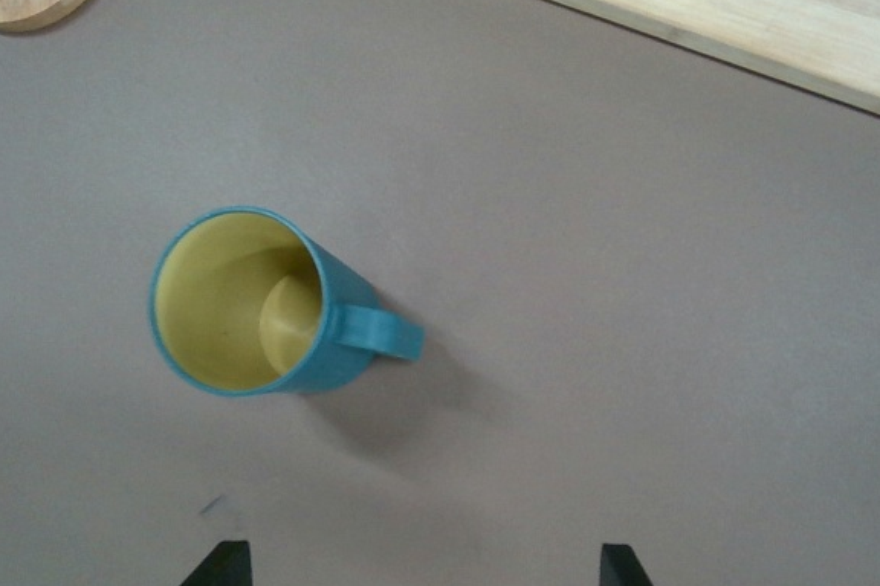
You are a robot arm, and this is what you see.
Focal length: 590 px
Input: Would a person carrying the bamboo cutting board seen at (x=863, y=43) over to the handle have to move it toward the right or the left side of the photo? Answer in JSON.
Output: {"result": "left"}
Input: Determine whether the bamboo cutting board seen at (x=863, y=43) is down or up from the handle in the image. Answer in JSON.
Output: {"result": "up"}
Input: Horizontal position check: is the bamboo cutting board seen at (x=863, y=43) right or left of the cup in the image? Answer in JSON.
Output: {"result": "right"}
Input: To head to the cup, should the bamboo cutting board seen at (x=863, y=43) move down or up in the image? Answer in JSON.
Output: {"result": "down"}
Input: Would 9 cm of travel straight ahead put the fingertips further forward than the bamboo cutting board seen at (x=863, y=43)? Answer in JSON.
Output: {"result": false}
